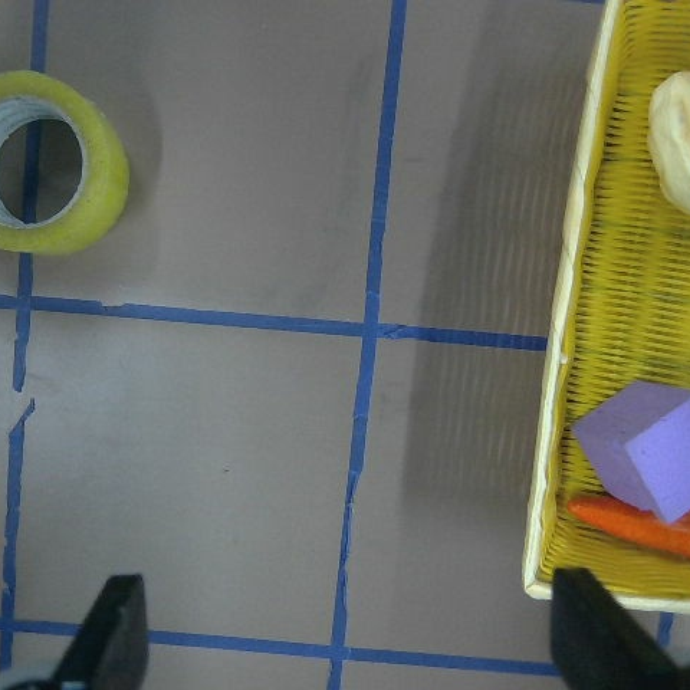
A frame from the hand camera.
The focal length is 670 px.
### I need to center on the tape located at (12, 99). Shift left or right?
Left.

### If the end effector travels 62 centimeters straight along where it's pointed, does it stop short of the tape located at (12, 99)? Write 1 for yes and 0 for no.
0

